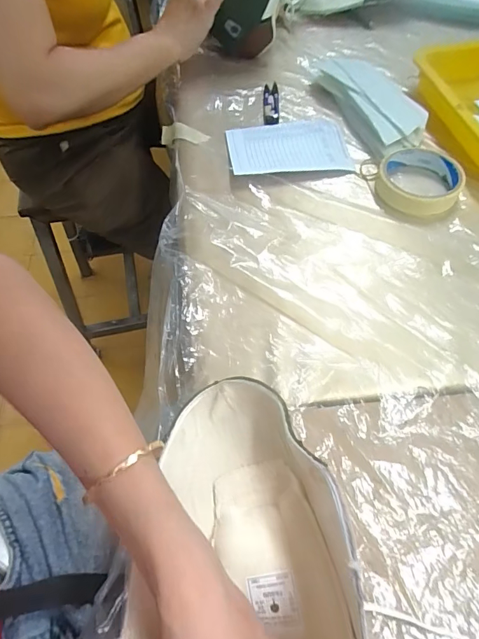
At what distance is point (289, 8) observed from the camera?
2.083 feet

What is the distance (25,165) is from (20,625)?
0.663 meters

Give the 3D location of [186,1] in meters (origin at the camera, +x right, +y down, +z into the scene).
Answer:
(-0.067, -0.395, 0.521)

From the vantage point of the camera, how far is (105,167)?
70.0 centimetres

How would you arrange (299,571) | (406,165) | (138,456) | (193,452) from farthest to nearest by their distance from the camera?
(406,165) → (193,452) → (299,571) → (138,456)

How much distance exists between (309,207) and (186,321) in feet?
0.632

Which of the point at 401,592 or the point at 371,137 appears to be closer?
the point at 401,592

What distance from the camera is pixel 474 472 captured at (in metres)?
0.315

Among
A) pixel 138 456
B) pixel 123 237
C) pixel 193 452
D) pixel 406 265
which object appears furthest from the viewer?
pixel 123 237

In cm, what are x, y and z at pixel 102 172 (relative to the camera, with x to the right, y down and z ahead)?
(-23.0, -24.8, 69.9)

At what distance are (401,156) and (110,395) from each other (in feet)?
1.404

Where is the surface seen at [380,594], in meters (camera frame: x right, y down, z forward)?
(0.092, 0.180, 0.271)

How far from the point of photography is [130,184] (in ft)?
2.307

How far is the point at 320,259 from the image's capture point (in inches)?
16.65

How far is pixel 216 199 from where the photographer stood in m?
0.471

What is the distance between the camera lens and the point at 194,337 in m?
0.375

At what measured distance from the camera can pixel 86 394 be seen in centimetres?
23.2

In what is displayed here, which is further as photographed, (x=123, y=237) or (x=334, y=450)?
(x=123, y=237)

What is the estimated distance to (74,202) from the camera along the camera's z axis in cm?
69.8

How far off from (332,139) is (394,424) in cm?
36.1

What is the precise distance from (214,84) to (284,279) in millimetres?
360

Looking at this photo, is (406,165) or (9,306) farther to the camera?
(406,165)

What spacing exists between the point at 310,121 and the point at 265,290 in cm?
27.8
